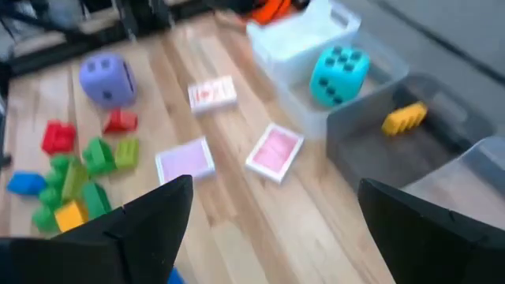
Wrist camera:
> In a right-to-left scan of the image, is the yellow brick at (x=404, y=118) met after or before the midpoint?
Before.
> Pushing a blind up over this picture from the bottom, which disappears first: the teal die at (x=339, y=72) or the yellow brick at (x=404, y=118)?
The yellow brick.
